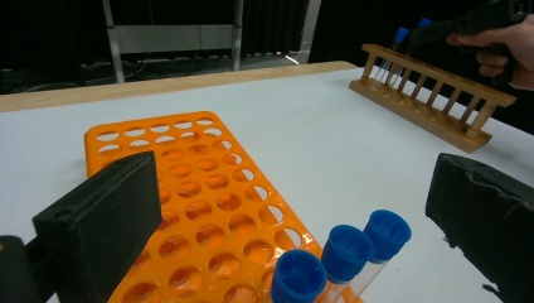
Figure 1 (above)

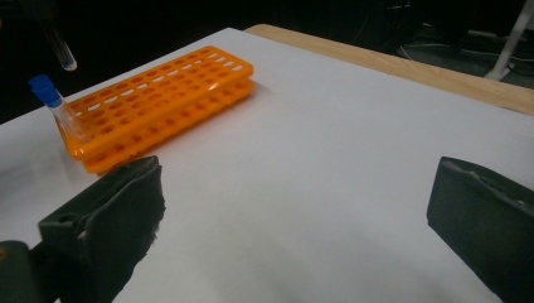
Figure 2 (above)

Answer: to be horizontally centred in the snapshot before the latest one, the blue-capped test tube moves left.
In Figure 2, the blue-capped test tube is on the left.
